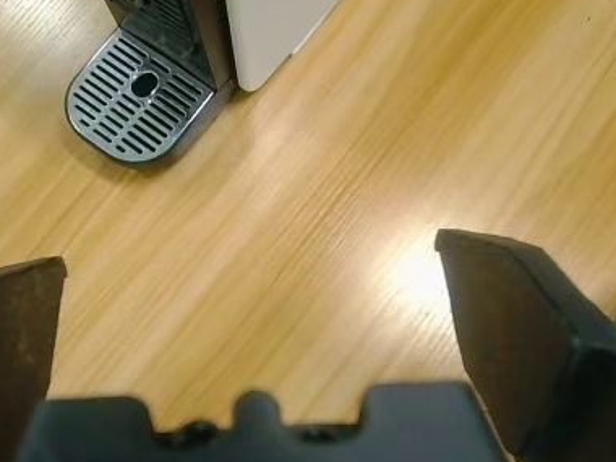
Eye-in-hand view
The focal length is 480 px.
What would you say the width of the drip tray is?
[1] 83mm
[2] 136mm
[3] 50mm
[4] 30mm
[1]

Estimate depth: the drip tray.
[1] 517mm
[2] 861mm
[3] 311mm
[3]

